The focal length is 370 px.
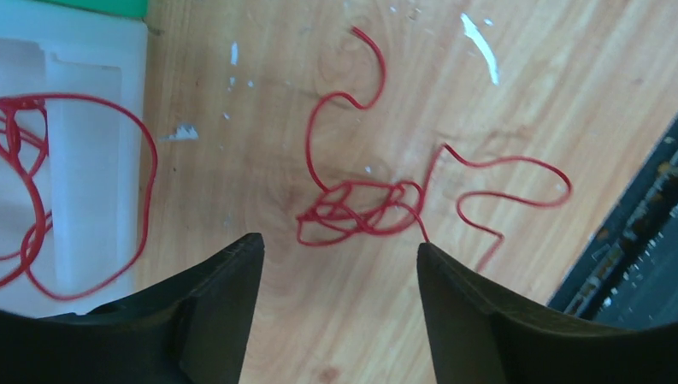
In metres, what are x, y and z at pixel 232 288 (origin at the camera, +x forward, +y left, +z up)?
(0.109, 0.032, -0.029)

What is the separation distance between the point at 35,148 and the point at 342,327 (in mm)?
179

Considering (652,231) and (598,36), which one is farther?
(652,231)

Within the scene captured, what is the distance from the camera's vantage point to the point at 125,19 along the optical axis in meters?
0.117

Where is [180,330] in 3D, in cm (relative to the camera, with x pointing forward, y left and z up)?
(7.5, 3.3, -2.8)

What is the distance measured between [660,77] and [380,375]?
226 millimetres

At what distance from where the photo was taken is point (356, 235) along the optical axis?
0.196 m

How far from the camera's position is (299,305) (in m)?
0.211

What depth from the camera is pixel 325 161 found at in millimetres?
177

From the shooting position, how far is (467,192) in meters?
0.191

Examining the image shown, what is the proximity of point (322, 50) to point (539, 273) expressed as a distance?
176mm

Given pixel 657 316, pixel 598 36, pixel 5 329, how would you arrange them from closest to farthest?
pixel 5 329
pixel 598 36
pixel 657 316

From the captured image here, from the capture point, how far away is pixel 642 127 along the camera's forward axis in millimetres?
184

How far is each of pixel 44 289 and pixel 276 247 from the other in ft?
0.323

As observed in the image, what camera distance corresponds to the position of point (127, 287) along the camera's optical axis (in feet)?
0.527

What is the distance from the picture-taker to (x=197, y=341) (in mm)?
83

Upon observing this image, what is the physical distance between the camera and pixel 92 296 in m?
0.148

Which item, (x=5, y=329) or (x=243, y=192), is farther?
(x=243, y=192)

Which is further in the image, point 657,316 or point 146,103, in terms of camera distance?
point 657,316

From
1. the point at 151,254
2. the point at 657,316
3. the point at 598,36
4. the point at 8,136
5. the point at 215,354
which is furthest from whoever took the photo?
the point at 657,316

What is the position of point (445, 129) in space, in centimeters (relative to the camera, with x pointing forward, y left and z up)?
(17.6, -5.1, 3.0)

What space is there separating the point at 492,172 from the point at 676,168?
11.3cm

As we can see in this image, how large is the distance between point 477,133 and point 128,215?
15.9 cm
